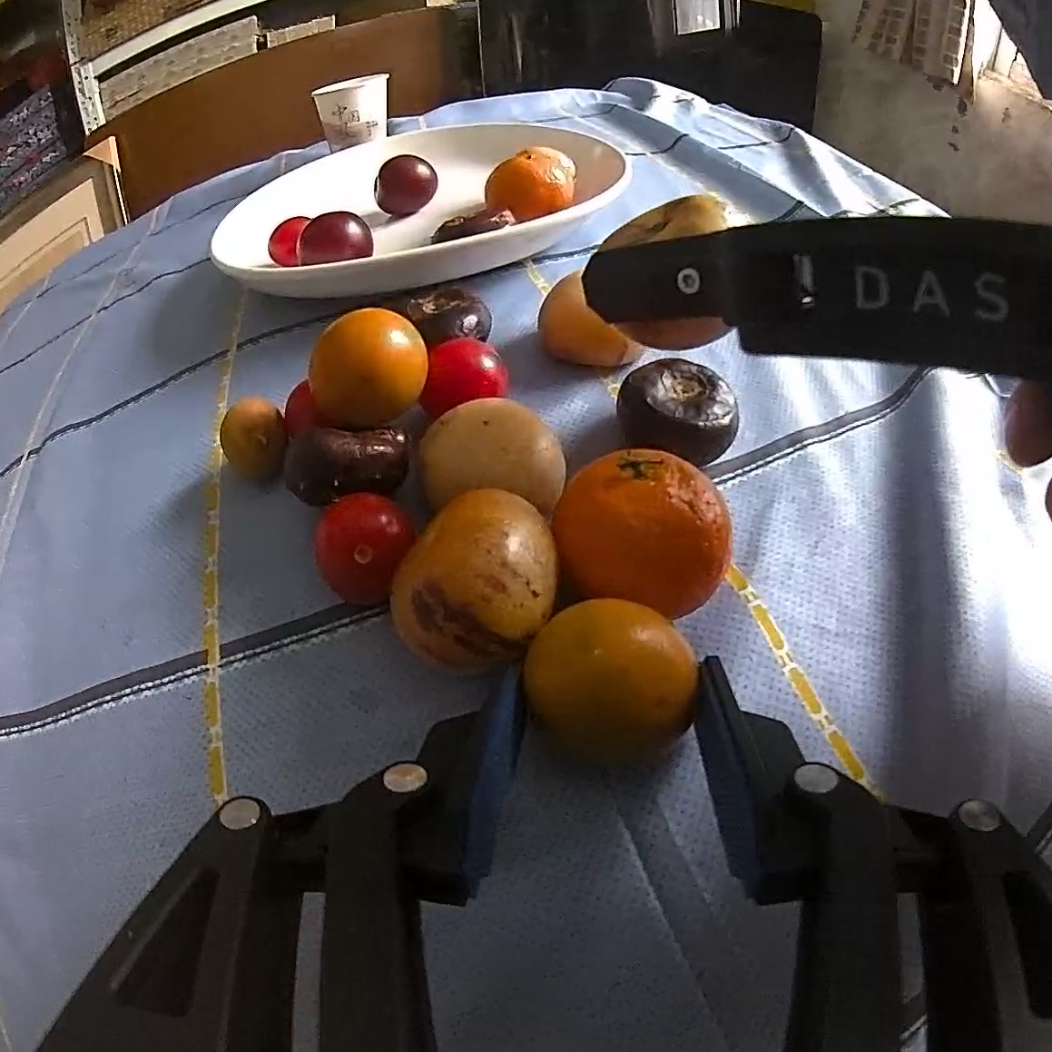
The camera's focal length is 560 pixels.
Is the x-value of the big mandarin @ (642, 534) larger than that of the blotched yellow fruit @ (476, 579) in the image?
1. no 2. yes
Answer: 2.
If the blotched yellow fruit @ (476, 579) were nudged slightly leftward in the image, would it get farther sideways from the big mandarin @ (642, 534)?
1. no 2. yes
Answer: 2.
